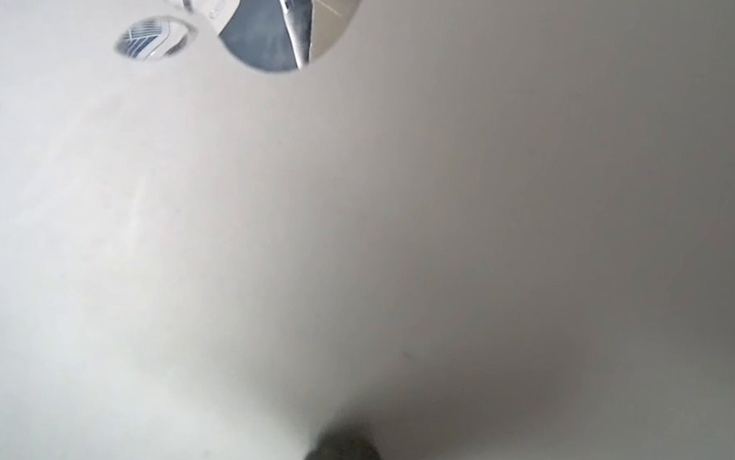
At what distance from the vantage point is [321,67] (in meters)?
0.086

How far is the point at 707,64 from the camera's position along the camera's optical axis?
7.9cm

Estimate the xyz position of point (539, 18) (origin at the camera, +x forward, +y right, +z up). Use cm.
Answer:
(7.8, 2.5, 2.9)

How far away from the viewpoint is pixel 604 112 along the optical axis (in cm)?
8.3

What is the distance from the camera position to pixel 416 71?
8.5 centimetres

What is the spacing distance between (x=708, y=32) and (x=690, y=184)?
21 millimetres

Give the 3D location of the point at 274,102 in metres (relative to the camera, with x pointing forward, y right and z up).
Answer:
(0.089, -0.016, 0.020)

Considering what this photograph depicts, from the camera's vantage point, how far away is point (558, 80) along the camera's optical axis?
0.082 metres

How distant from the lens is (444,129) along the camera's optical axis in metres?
0.088

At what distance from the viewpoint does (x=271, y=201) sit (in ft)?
0.318

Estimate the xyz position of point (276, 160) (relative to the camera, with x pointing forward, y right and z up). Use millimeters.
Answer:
(94, -16, 12)

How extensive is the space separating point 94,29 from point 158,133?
0.019 m

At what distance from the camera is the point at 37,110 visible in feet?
0.314

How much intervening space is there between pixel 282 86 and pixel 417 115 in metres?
0.023

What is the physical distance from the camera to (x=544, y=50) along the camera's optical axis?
0.263 feet
